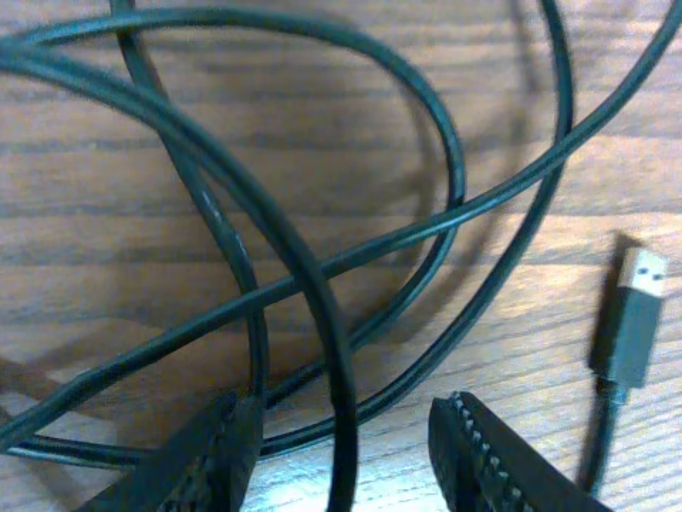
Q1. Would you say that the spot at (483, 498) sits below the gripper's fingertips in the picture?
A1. yes

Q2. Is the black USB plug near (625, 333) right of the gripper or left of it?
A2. right

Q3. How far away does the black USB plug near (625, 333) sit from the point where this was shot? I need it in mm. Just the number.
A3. 132

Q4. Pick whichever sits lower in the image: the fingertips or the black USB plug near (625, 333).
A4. the fingertips

